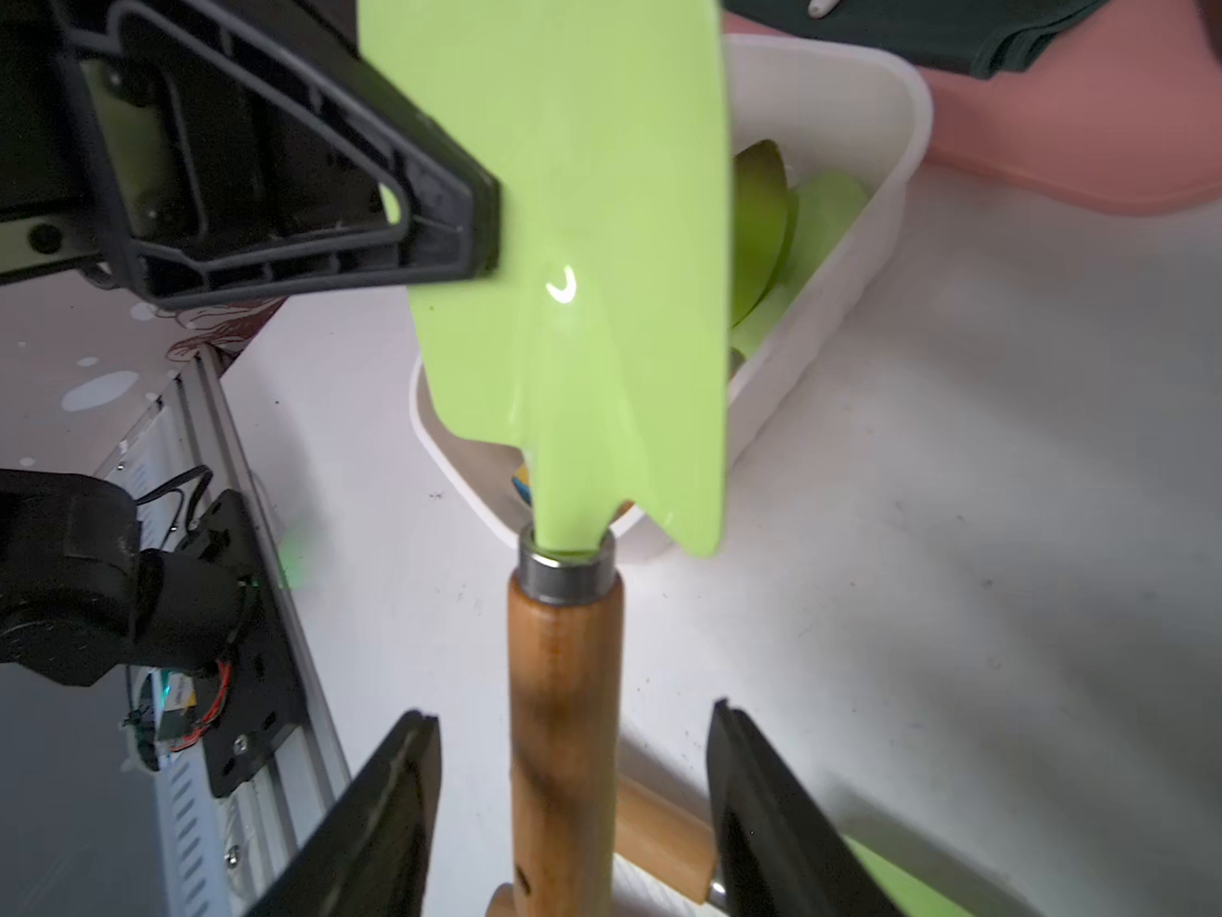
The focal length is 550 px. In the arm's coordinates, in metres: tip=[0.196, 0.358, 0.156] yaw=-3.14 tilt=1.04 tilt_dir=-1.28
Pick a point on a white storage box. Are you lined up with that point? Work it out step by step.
White storage box: pixel (843, 102)
Going straight down, the gripper lands at: (568, 736)
Gap right in the image ≈ 0.092 m
Gap up in the image ≈ 0.237 m
Image right, in the arm's axes = (cos(yaw), sin(yaw)) = (cos(-3.14), sin(-3.14)) = (-1.000, -0.002)
Image up, in the arm's axes = (-sin(yaw), cos(yaw)) = (0.002, -1.000)
Move = gap right × image right + gap up × image up = 0.092 × (-1.000, -0.002) + 0.237 × (0.002, -1.000) = (-0.092, -0.237) m
Target = tip + move = (0.196, 0.358) + (-0.092, -0.237) = (0.104, 0.121) m
Distance to move = √((-0.092)² + (-0.237)²) = 0.254 m
Lined up (within 0.02 m)? 0.254 ≥ 0.02, so no
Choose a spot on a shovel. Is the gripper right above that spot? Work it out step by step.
Shovel: pixel (550, 49)
Going straight down, the gripper lands at: (568, 736)
Gap right in the image ≈ 0.027 m, ignoring height (the point only appears left of the landing spot because of the viewpoint)
Gap up in the image ≈ 0.072 m
Image right, in the arm's axes = (cos(yaw), sin(yaw)) = (cos(-3.14), sin(-3.14)) = (-1.000, -0.002)
Image up, in the arm's axes = (-sin(yaw), cos(yaw)) = (0.002, -1.000)
Move = gap right × image right + gap up × image up = 0.027 × (-1.000, -0.002) + 0.072 × (0.002, -1.000) = (-0.027, -0.072) m
Target = tip + move = (0.196, 0.358) + (-0.027, -0.072) = (0.169, 0.286) m
Distance to move = √((-0.027)² + (-0.072)²) = 0.077 m
Lined up (within 0.02 m)? 0.077 ≥ 0.02, so no
